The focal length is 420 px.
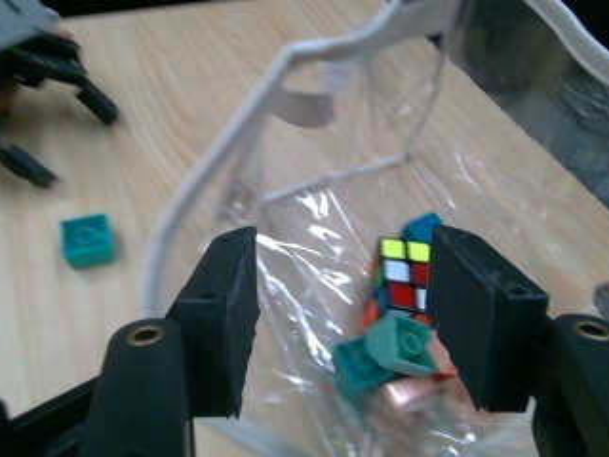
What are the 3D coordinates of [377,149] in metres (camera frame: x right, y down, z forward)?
(0.074, -0.080, 0.418)

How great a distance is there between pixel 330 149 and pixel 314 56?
0.251 metres

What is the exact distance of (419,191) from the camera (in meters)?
0.392

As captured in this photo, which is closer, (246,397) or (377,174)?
(246,397)

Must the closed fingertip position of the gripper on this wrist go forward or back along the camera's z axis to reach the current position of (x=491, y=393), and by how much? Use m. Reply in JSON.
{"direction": "back", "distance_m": 0.037}

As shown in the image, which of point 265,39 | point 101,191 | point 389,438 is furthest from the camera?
point 265,39

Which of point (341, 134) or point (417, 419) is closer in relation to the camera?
point (417, 419)

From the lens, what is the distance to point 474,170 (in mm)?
419

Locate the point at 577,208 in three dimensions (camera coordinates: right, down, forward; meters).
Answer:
(0.273, -0.020, 0.408)

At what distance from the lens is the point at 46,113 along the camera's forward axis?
0.394 m

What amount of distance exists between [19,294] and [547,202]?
46.0 centimetres

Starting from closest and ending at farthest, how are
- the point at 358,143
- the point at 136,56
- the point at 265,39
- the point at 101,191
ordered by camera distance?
the point at 101,191 < the point at 358,143 < the point at 136,56 < the point at 265,39

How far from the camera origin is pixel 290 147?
40.5 centimetres

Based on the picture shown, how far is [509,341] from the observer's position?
7.2 centimetres

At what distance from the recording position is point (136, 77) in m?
0.438

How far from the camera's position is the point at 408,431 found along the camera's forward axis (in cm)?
27.0

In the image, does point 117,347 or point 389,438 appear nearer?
point 117,347

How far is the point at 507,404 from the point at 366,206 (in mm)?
303

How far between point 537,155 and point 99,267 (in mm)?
441

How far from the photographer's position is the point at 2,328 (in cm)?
27.6

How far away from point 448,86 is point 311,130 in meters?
0.196

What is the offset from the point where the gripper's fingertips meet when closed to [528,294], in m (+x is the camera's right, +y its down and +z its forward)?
(0.028, 0.005, -0.041)

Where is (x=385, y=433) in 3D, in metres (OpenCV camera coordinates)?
(0.053, 0.133, 0.267)

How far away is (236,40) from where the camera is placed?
49.8 cm

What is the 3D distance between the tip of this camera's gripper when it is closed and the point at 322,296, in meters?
0.211

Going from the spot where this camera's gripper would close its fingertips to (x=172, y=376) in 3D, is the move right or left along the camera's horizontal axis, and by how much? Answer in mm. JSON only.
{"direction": "left", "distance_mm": 29}

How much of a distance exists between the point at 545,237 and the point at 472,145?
0.399 feet
